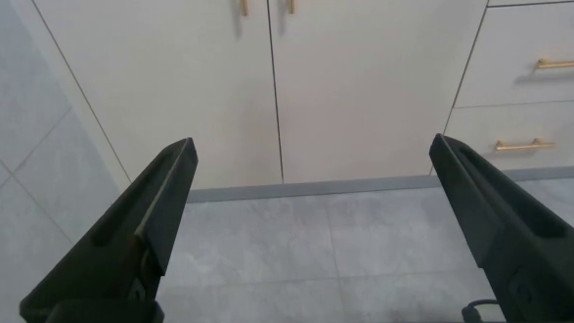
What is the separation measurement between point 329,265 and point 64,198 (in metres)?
0.629

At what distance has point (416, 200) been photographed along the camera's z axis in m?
0.978

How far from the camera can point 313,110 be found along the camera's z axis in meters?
0.734

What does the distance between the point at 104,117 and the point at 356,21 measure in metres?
0.578

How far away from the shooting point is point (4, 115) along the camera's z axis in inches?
20.18

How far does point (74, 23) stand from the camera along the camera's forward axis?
57.0 centimetres

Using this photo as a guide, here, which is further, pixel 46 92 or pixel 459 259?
pixel 459 259

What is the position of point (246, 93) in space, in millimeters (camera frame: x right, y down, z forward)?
(-88, -148, 693)

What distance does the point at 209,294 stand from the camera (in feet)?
2.588

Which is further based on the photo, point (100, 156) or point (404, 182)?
point (404, 182)

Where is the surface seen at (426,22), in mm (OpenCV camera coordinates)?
(271, -270, 604)

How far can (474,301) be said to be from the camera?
0.744 metres

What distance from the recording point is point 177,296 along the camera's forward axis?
0.785 metres

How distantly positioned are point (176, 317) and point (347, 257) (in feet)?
1.478

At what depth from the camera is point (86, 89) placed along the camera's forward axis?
0.660m

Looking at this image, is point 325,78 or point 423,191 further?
point 423,191

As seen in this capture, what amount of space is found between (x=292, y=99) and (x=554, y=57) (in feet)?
1.926

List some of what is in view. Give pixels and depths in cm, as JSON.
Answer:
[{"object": "cabinet doors", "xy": [273, 69], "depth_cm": 65.9}]
